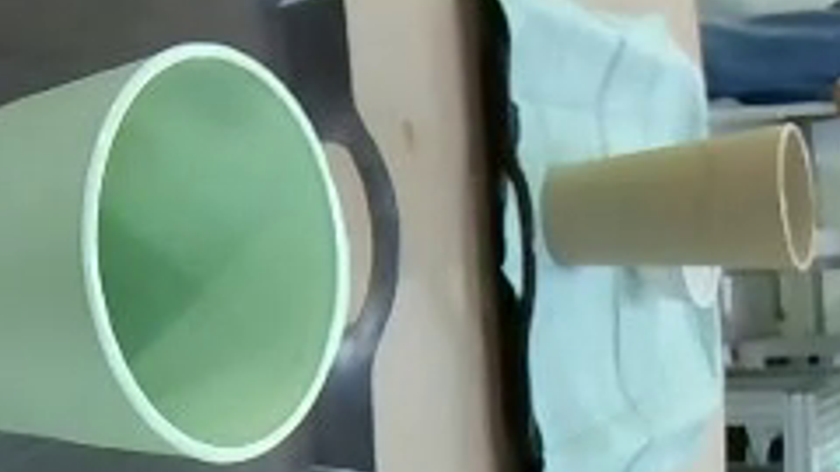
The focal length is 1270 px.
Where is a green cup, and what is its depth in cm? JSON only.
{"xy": [22, 309], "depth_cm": 24.0}
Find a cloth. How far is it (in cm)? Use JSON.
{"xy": [621, 354], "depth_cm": 87.9}
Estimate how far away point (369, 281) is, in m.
0.574
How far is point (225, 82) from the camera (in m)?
0.269
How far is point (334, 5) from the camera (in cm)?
55.1
